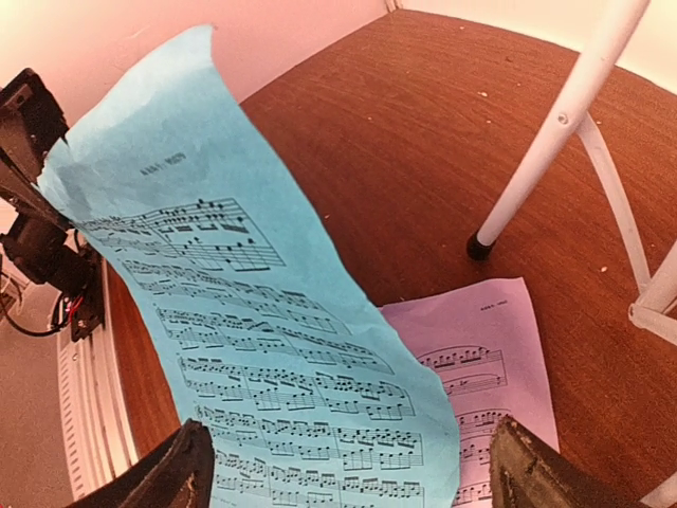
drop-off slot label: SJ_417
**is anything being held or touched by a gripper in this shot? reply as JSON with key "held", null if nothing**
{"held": "blue sheet of printed music"}

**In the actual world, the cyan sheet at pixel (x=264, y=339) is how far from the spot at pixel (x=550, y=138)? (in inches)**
approximately 7.2 inches

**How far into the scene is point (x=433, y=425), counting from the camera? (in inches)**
approximately 7.3 inches

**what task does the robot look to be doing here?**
handling sheet music pages

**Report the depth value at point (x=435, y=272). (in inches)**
approximately 10.8 inches

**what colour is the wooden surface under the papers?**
reddish brown

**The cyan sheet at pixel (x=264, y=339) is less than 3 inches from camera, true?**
no

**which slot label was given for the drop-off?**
SJ_417

